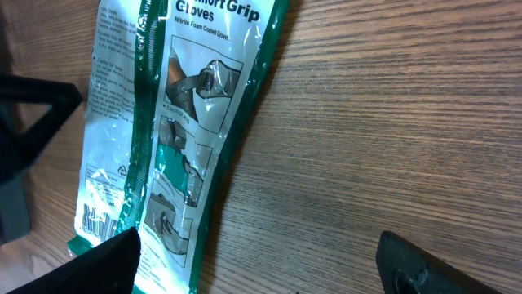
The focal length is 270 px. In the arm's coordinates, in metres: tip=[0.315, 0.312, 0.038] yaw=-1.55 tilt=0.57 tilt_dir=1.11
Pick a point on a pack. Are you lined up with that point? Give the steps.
Pack: at (183, 50)
Spot straight below the gripper: (304, 200)
Gap right in the picture ≈ -0.066 m
Gap up in the picture ≈ 0.077 m
Picture right, in the arm's axes = (cos(yaw), sin(yaw)) = (cos(-1.55), sin(-1.55)) = (0.021, -1.000)
Picture up, in the arm's axes = (-sin(yaw), cos(yaw)) = (1.000, 0.021)
Move = gap right · picture right + gap up · picture up = -0.066 · (0.021, -1.000) + 0.077 · (1.000, 0.021) = (0.076, 0.068) m
New position = tip + move = (0.315, 0.312) + (0.076, 0.068) = (0.391, 0.380) m
Length of the move = √(0.076² + 0.068²) = 0.102 m
Lined up (within 0.02 m)? 0.102 ≥ 0.02, so no
